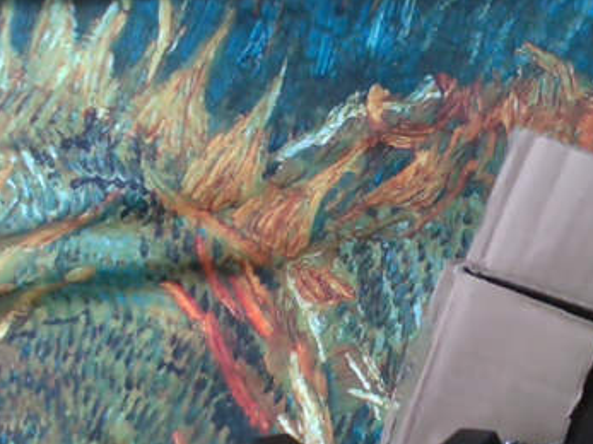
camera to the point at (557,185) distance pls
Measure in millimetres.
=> 245
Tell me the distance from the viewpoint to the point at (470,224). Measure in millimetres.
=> 400
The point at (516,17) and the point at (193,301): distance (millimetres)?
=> 238
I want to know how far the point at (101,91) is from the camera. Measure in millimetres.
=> 431
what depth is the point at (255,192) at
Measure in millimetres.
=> 409
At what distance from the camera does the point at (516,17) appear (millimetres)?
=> 395
